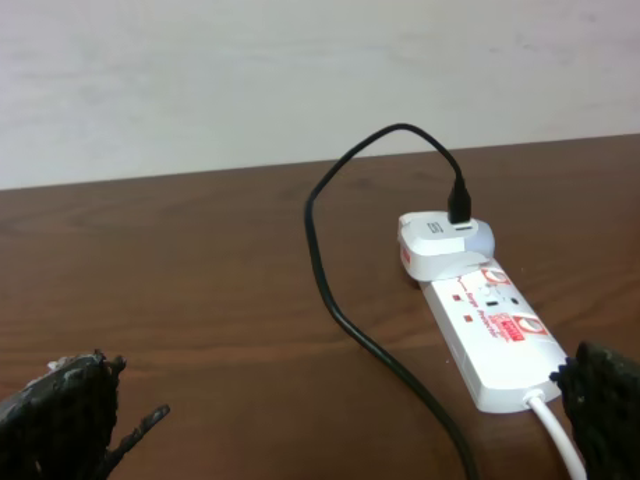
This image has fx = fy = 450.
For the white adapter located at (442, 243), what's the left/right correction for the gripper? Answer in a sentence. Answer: The left-right offset of the white adapter located at (442, 243) with respect to the end effector is 0.084 m right.
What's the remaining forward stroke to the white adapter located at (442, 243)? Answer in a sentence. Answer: Looking down the gripper's axis, the fingertips are behind the white adapter located at (442, 243) by 0.235 m.
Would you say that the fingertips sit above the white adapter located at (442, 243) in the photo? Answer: No.
